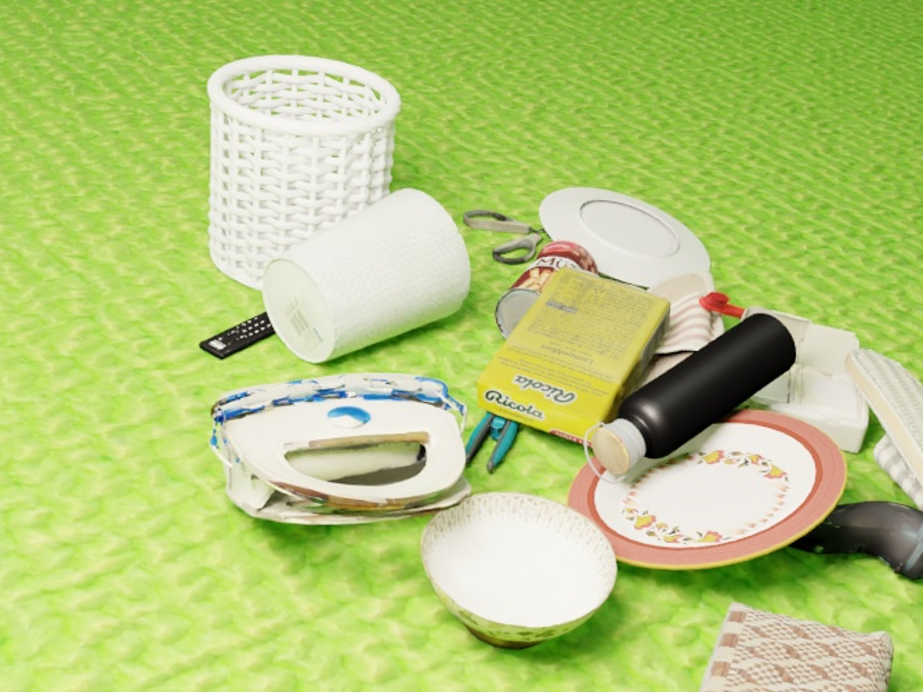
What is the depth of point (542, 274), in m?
1.25
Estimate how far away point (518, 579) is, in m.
0.90
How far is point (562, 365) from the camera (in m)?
1.13
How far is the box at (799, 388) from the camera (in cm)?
123.7
